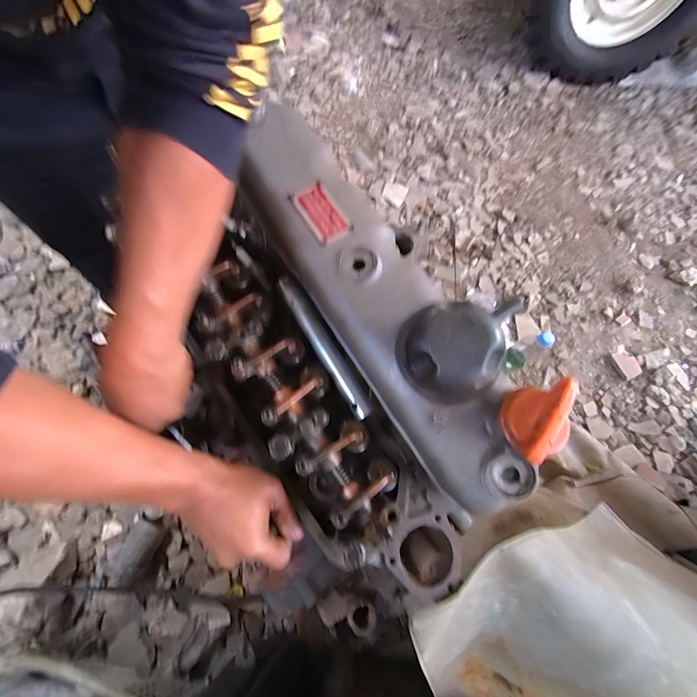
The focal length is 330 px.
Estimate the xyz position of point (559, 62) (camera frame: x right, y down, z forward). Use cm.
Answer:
(96.1, -130.2, 151.2)

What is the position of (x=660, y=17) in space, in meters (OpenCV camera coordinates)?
(1.167, -1.238, 1.242)

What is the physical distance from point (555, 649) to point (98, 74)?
82.0 cm

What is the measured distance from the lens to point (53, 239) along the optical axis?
1.615 ft

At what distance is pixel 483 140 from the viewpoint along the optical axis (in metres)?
1.44

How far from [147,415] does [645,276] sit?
61.55 inches

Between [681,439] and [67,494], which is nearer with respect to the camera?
[67,494]

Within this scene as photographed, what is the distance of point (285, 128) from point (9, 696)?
36.85 inches

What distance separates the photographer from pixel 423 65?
5.185 feet

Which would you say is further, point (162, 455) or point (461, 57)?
point (461, 57)

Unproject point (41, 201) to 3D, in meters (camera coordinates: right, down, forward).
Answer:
(-0.415, -0.198, 0.447)

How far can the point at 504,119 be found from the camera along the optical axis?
1469 millimetres

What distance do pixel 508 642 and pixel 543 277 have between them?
105.4cm

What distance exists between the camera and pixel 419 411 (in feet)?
0.92

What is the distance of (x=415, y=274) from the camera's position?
322 mm

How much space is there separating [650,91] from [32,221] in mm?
2275

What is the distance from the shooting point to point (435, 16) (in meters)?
1.82

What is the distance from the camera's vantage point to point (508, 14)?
181.3 centimetres

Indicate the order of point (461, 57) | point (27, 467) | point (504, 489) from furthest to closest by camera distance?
point (461, 57) > point (504, 489) > point (27, 467)

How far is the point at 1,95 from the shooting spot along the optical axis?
0.35 metres

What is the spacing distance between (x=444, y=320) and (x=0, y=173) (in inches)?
22.19

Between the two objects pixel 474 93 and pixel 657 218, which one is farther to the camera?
pixel 474 93

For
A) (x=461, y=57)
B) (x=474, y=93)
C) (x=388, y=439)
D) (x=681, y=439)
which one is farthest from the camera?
(x=461, y=57)
